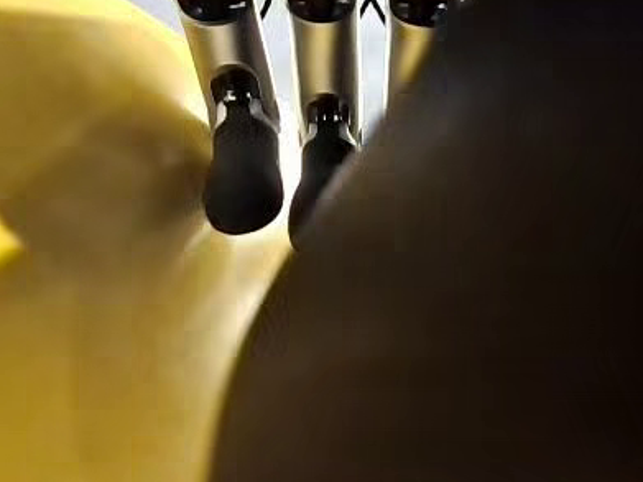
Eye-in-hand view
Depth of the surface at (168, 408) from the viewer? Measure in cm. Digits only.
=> 11
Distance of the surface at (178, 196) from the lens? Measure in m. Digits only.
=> 0.15
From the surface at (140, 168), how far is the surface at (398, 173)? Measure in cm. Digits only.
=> 9
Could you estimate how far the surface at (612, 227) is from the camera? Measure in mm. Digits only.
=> 48
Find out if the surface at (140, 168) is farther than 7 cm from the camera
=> yes
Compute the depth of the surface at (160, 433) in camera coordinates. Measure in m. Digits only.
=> 0.11
